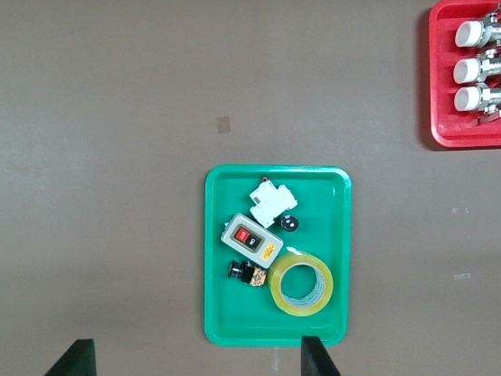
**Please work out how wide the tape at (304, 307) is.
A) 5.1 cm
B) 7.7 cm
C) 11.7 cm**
C

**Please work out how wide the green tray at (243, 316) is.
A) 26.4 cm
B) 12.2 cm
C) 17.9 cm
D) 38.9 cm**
A

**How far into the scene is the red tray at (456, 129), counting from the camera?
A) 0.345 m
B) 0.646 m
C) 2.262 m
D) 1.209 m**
B

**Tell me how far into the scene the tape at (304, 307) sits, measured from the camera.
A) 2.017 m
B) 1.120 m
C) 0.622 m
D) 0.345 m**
C

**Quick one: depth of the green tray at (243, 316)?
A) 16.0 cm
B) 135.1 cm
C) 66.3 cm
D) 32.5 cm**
C

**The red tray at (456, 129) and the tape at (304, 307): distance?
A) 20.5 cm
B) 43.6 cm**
B

